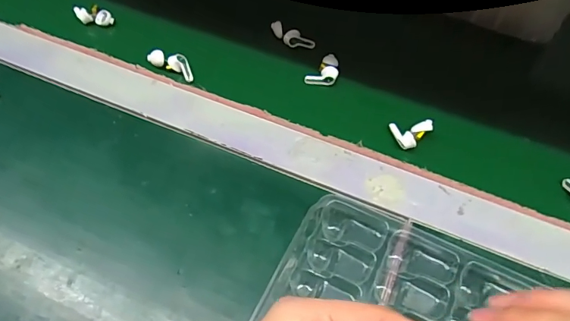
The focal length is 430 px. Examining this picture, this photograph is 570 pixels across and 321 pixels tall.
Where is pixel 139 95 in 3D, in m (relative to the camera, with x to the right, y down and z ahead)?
(-0.131, -0.059, 0.385)

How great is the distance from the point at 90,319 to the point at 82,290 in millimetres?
22

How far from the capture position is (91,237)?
0.31m

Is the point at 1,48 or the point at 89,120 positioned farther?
the point at 1,48

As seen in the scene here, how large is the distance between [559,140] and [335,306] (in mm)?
1479

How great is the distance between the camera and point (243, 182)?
1.102 feet

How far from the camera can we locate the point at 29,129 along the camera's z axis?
1.204 ft

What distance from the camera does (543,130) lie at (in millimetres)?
1406

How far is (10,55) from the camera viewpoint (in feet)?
1.33

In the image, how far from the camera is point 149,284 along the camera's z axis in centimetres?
29.5

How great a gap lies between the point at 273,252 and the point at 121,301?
107 millimetres

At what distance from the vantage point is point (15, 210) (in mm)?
315

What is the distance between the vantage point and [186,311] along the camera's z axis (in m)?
0.29

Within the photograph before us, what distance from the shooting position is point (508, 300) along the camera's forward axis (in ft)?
0.59

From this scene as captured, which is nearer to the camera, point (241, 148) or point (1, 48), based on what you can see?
point (241, 148)

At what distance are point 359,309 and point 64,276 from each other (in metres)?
0.21

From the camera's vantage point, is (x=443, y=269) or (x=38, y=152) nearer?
(x=443, y=269)

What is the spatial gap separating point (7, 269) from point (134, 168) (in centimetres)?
11.0

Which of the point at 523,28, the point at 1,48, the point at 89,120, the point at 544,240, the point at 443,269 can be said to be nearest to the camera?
the point at 443,269

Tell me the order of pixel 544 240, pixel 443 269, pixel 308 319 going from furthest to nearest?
pixel 544 240, pixel 443 269, pixel 308 319

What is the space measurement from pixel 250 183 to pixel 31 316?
17.1 centimetres

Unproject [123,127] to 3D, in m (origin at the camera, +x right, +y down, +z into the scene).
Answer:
(-0.138, -0.028, 0.366)

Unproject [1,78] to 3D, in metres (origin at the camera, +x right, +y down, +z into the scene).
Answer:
(-0.262, -0.076, 0.396)
